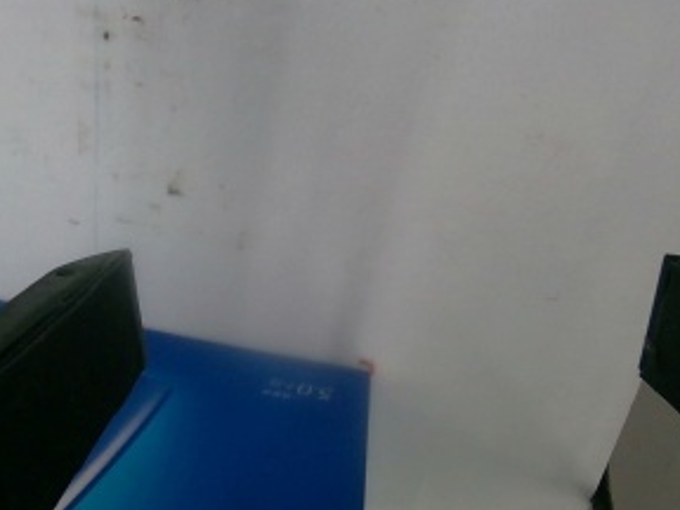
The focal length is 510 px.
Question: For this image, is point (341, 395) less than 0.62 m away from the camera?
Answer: yes

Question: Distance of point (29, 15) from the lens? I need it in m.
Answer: 0.23 m

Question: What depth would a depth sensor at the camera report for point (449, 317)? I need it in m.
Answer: 0.27 m

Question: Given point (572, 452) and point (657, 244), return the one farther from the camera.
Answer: point (572, 452)

